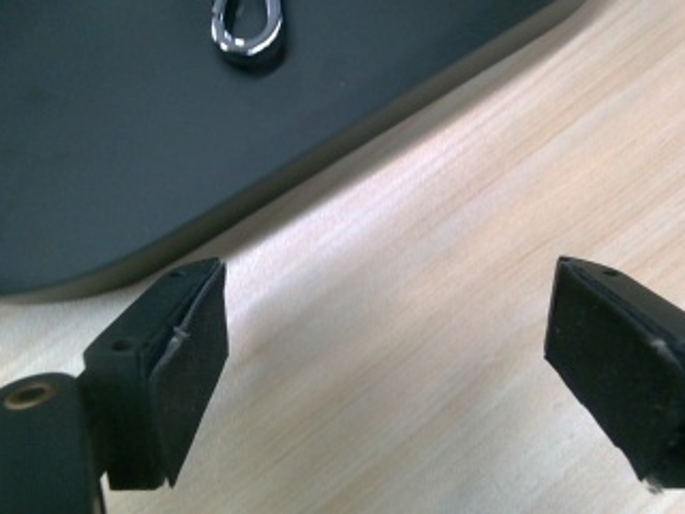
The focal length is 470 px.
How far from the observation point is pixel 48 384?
64mm

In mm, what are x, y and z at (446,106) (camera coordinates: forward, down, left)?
(154, -50, -34)

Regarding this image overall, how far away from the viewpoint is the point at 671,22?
6.58 inches

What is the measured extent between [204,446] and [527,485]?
3.81 inches

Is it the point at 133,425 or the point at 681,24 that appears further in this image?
the point at 681,24

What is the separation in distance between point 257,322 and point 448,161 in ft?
0.259

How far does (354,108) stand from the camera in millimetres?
149

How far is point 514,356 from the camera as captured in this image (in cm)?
14.5

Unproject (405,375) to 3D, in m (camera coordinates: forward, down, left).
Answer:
(0.140, 0.036, -0.019)

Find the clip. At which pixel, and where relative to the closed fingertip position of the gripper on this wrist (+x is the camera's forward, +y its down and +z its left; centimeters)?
(245, 28), offset (3.5, -8.1, 4.1)

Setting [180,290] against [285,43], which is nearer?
[180,290]

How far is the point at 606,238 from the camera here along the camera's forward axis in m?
0.153

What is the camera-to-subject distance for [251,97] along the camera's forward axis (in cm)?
14.6

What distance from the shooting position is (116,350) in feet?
0.216

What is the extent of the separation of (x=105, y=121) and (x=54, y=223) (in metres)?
0.034

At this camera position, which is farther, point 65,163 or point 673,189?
point 673,189

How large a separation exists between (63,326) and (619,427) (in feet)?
0.453

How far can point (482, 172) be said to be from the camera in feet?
0.498
